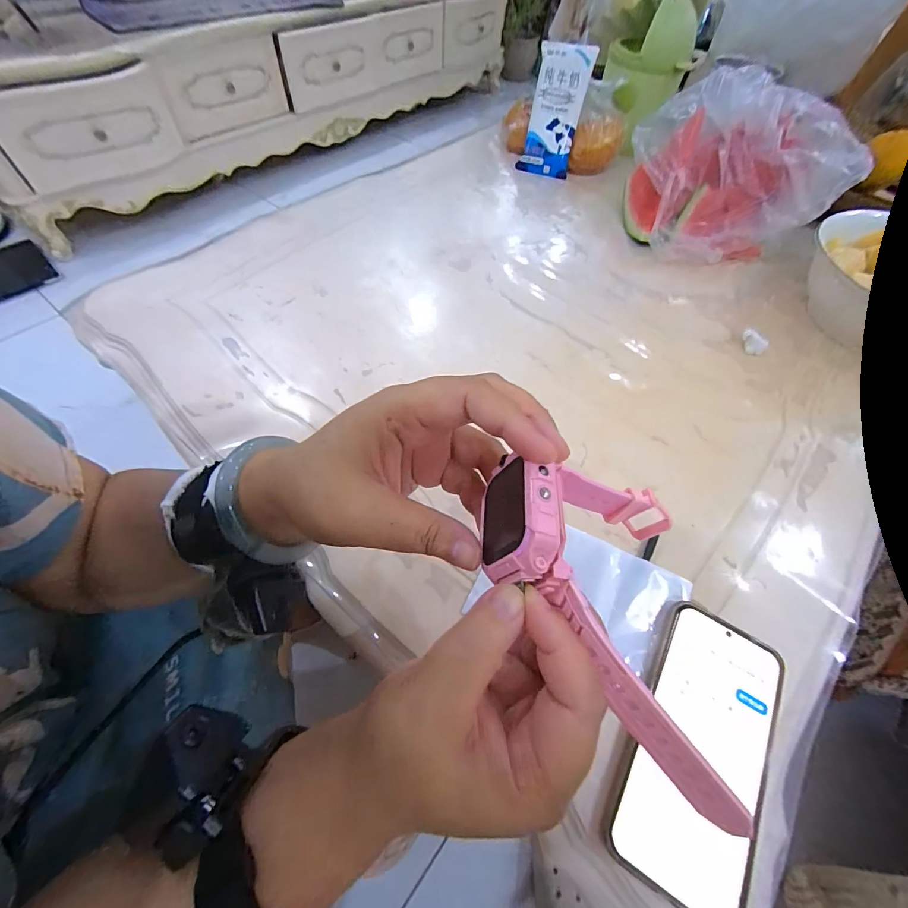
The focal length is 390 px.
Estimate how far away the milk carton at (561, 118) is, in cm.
64.3
